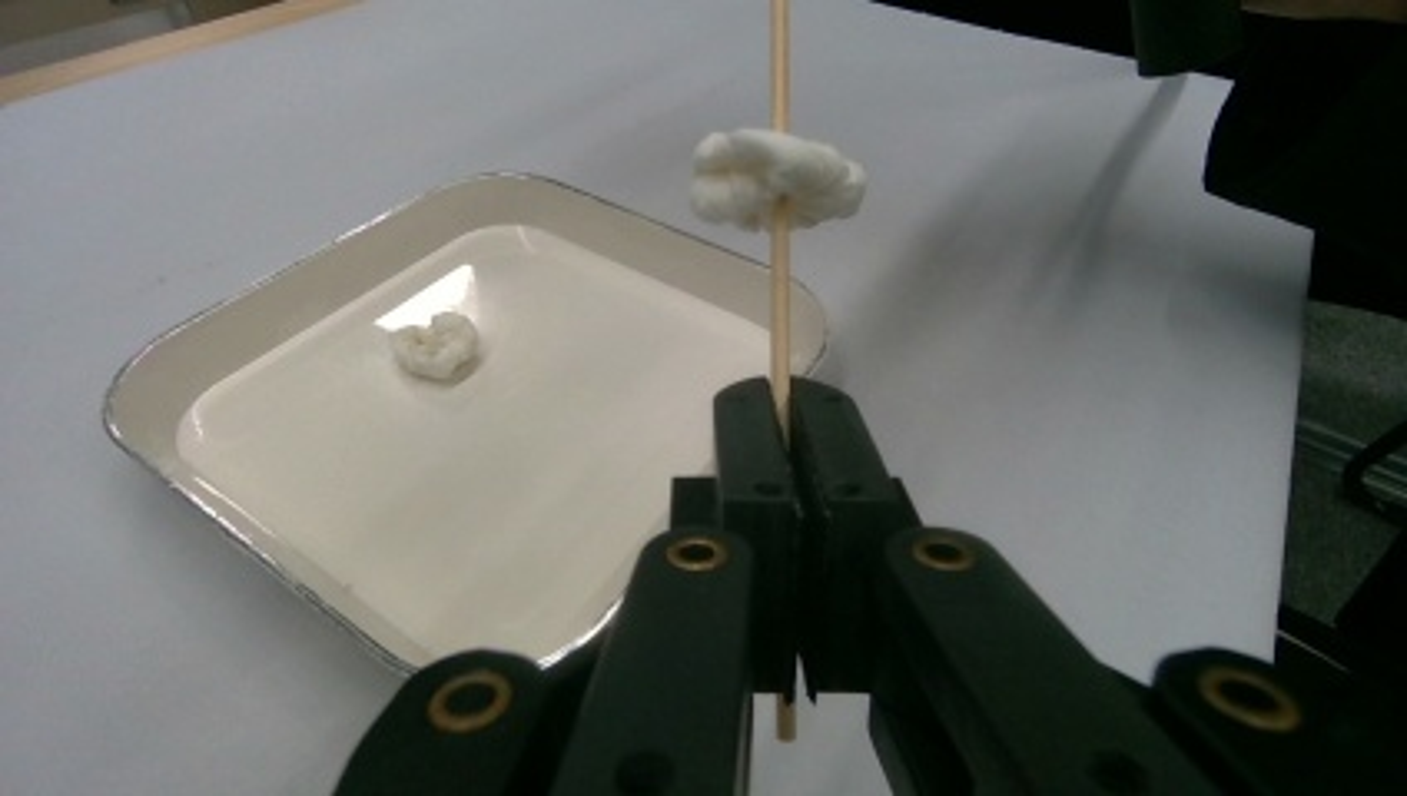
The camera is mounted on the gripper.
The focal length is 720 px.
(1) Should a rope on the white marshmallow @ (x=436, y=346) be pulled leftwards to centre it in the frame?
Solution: No
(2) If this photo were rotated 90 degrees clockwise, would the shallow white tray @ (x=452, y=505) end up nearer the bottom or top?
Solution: Top
